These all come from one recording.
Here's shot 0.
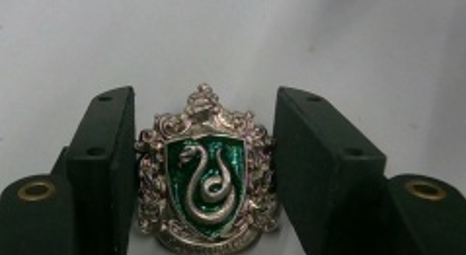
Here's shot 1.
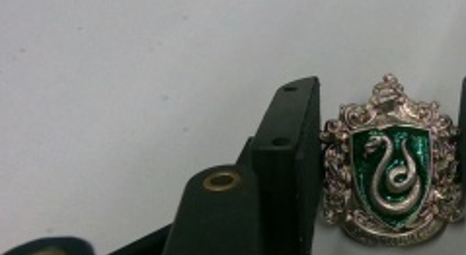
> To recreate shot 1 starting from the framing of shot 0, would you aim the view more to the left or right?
Left
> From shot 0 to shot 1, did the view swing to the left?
Yes
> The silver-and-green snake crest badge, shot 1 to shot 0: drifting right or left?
Left
